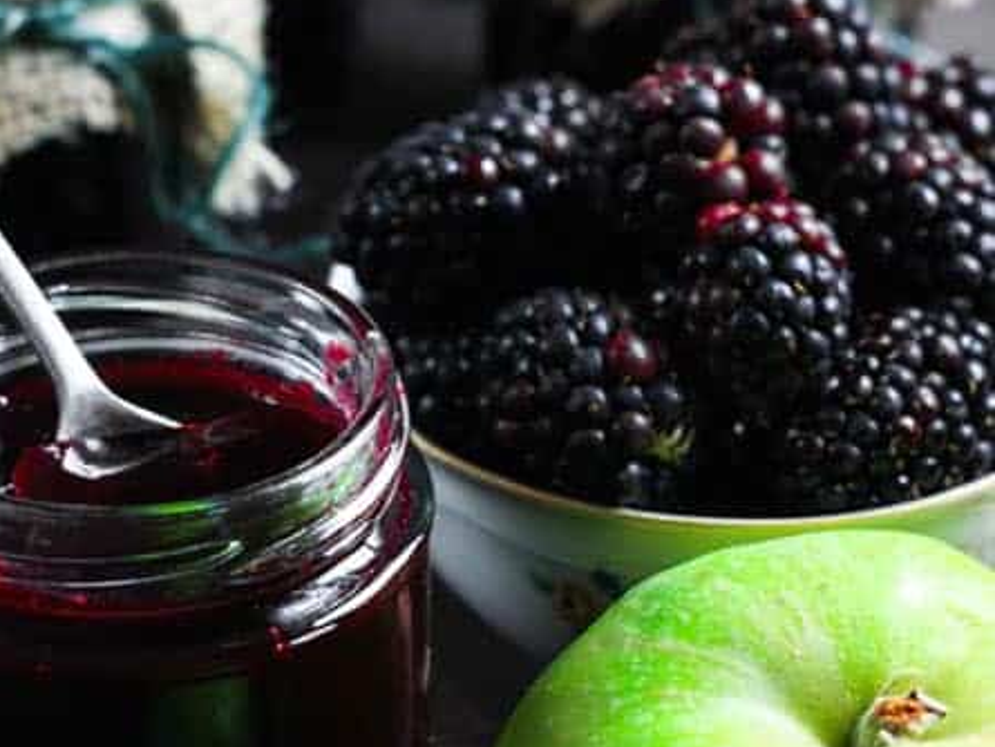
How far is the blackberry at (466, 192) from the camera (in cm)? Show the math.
Edge pixels: (333, 269), (590, 146)
True size ≈ 3.7 cm
Apparent size = √((590 - 333)² + (269 - 146)²) = 285 px
Focal length ≈ 3410 px
Distance = focal length × true size / apparent size = 3410 × 3.7 / 285 = 44.3 cm
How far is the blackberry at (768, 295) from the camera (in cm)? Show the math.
Edge pixels: (757, 201), (757, 421)
True size ≈ 2.7 cm
Apparent size = 421 - 201 = 220 px
Distance = focal length × true size / apparent size = 3410 × 2.7 / 220 = 41.9 cm
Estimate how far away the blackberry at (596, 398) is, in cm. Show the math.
Edge pixels: (474, 399), (686, 399)
True size ≈ 2.6 cm
Apparent size = 686 - 474 = 212 px
Distance = focal length × true size / apparent size = 3410 × 2.6 / 212 = 41.8 cm
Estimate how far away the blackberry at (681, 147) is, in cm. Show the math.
Edge pixels: (677, 61), (677, 251)
True size ≈ 2.4 cm
Apparent size = 251 - 61 = 190 px
Distance = focal length × true size / apparent size = 3410 × 2.4 / 190 = 43.1 cm
